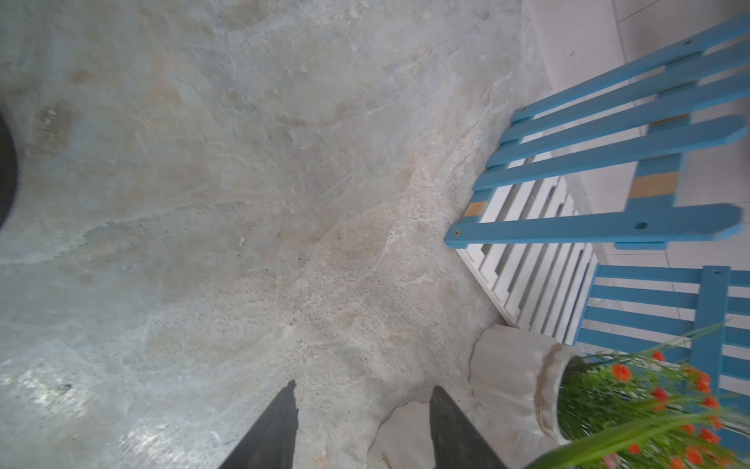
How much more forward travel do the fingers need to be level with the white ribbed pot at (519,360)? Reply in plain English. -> I'd say 108 millimetres.
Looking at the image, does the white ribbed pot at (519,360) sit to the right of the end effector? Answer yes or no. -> yes
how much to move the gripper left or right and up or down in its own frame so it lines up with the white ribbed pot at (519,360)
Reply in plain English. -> Shift 142 millimetres to the right and 115 millimetres down.
